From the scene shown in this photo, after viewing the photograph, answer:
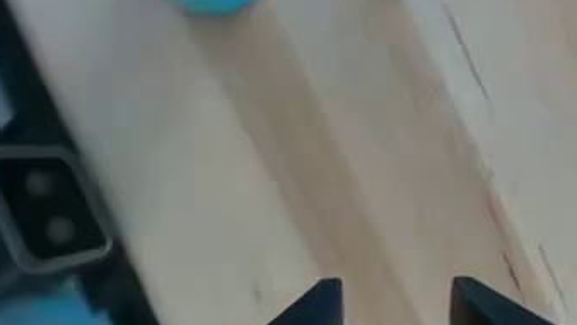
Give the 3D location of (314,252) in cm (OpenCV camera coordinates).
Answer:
(1.0, 3.3, 20.5)

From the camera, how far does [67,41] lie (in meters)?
0.235

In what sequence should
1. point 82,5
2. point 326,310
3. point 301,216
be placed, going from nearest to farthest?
point 326,310
point 301,216
point 82,5

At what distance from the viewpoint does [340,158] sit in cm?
20.3

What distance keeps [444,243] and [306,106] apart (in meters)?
0.070

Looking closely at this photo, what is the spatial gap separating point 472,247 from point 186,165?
0.365ft

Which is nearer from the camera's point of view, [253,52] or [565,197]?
[565,197]

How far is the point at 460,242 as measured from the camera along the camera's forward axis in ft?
0.623

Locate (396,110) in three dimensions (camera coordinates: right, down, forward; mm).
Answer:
(39, -18, 197)

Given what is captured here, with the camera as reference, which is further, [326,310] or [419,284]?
[419,284]

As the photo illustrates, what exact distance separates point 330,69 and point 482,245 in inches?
3.28

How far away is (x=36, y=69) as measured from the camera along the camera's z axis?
0.239 m

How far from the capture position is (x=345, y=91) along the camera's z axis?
0.203 meters

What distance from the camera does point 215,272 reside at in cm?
21.6

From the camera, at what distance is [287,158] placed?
20.8 cm

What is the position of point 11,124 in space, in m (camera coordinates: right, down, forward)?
(-0.110, -0.015, 0.237)

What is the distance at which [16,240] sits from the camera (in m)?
0.180

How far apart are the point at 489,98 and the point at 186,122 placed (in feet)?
0.369

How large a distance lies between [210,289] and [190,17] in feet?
0.339

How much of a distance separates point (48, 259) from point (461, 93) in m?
0.149

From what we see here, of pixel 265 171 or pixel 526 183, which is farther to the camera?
pixel 265 171

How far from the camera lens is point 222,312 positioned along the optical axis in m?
0.215

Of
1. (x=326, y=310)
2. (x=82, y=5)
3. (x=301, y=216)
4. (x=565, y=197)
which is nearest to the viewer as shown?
(x=326, y=310)
